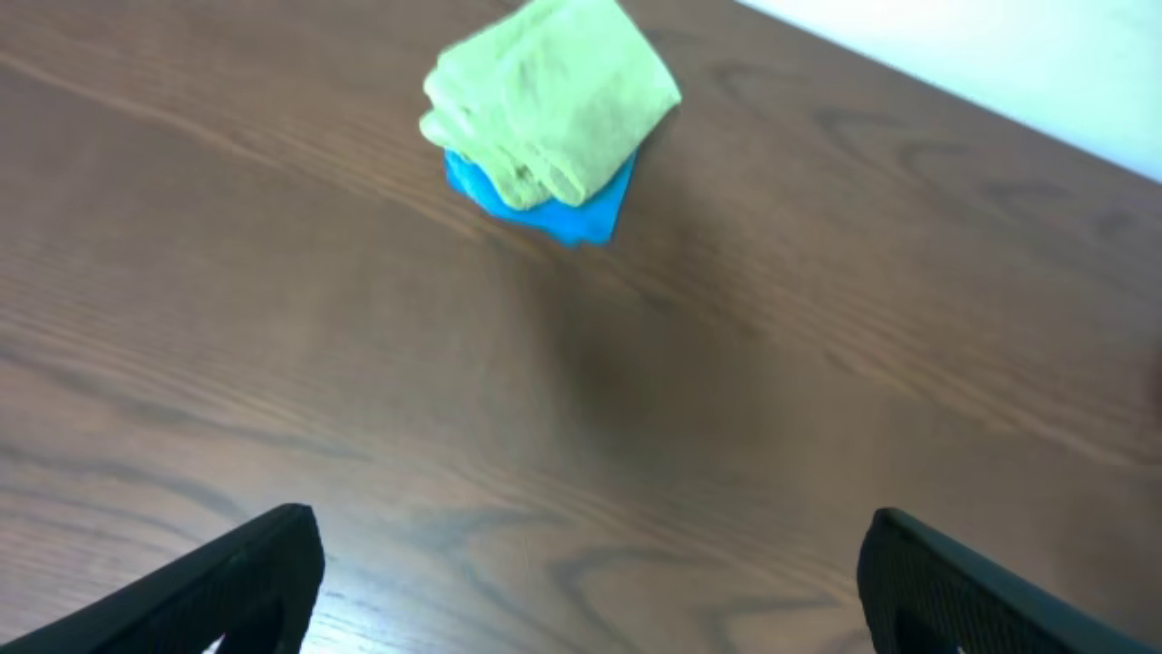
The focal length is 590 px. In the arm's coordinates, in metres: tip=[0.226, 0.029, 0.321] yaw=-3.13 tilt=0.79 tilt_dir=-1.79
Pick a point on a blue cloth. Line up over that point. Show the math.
Blue cloth: at (583, 224)
Where the gripper would land: (474, 521)
Offset right in the picture ≈ 0.070 m
Offset up in the picture ≈ 0.223 m
Picture right, in the arm's axes = (cos(yaw), sin(yaw)) = (cos(-3.13), sin(-3.13)) = (-1.000, -0.012)
Picture up, in the arm's axes = (-sin(yaw), cos(yaw)) = (0.012, -1.000)
Move = offset right × picture right + offset up × picture up = 0.070 × (-1.000, -0.012) + 0.223 × (0.012, -1.000) = (-0.067, -0.224) m
New position = tip + move = (0.226, 0.029) + (-0.067, -0.224) = (0.159, -0.195) m
Distance to move = √((-0.067)² + (-0.224)²) = 0.234 m
Lined up already (within 0.02 m)? 0.234 ≥ 0.02, so no
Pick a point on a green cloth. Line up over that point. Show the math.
Green cloth: at (551, 91)
Where the gripper would land: (474, 521)
Offset right in the picture ≈ 0.030 m
Offset up in the picture ≈ 0.287 m
Picture right, in the arm's axes = (cos(yaw), sin(yaw)) = (cos(-3.13), sin(-3.13)) = (-1.000, -0.012)
Picture up, in the arm's axes = (-sin(yaw), cos(yaw)) = (0.012, -1.000)
Move = offset right × picture right + offset up × picture up = 0.030 × (-1.000, -0.012) + 0.287 × (0.012, -1.000) = (-0.027, -0.287) m
New position = tip + move = (0.226, 0.029) + (-0.027, -0.287) = (0.199, -0.258) m
Distance to move = √((-0.027)² + (-0.287)²) = 0.288 m
Lined up already (within 0.02 m)? 0.288 ≥ 0.02, so no
